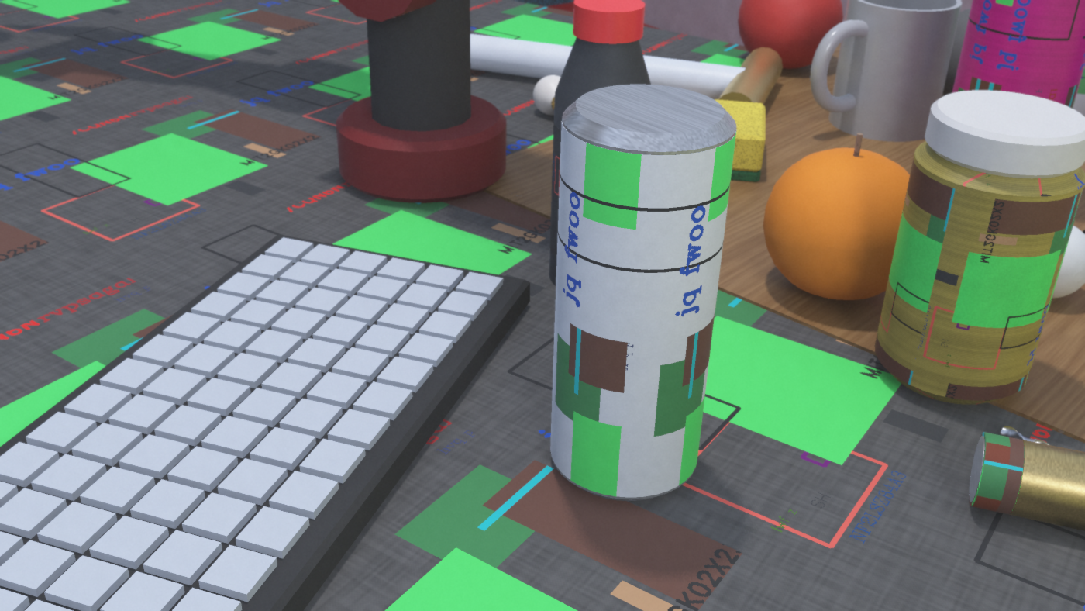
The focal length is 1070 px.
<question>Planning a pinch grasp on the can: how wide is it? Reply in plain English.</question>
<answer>The width of the can is 5.1 cm.</answer>
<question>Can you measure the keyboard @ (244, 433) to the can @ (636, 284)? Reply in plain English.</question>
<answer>The keyboard @ (244, 433) and the can @ (636, 284) are 14.9 cm apart.</answer>
